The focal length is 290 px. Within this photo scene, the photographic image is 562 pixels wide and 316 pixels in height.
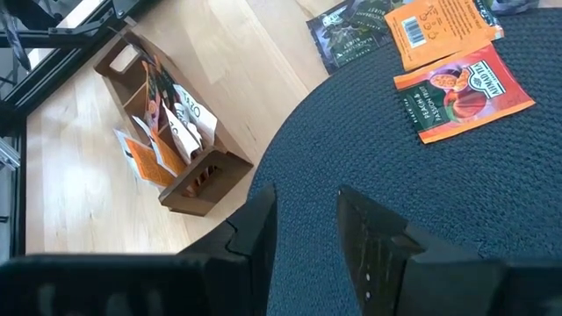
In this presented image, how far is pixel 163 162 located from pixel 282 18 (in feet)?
0.721

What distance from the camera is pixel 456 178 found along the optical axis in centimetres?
21.0

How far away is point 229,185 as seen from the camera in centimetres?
29.0

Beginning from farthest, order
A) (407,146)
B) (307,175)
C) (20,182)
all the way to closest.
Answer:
(20,182), (307,175), (407,146)

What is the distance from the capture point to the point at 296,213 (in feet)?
0.837

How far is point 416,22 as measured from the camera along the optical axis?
0.254 meters

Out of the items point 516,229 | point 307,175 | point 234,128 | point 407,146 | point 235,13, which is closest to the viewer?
point 516,229

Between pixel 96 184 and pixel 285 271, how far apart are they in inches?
12.14

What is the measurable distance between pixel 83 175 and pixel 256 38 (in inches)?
12.51

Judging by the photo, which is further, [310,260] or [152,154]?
[152,154]

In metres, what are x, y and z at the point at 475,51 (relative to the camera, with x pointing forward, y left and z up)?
(0.229, -0.158, 0.084)

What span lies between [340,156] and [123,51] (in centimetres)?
32.7

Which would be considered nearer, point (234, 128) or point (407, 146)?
point (407, 146)

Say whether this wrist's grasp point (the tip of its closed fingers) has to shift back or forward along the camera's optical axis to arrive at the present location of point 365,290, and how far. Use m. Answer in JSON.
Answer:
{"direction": "back", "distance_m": 0.028}

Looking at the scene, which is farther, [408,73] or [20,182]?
[20,182]

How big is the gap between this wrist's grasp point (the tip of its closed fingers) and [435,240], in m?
0.049

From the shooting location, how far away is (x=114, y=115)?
1.399 ft

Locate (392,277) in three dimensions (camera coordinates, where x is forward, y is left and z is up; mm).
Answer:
(66, -26, -28)

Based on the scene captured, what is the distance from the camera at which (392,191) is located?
226 millimetres

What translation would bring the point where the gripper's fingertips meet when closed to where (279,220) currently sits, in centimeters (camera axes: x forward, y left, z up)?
(15.1, 1.1, -4.1)

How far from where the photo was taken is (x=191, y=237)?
0.299m

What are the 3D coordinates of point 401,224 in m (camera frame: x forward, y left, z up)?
(0.076, -0.032, -0.018)

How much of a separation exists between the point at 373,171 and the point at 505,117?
0.334 ft

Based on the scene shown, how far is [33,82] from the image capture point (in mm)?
550

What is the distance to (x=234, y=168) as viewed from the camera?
273mm

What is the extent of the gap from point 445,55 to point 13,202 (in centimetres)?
63.9

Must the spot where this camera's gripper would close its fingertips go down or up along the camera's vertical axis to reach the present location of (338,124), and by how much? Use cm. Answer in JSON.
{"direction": "up", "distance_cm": 4.8}
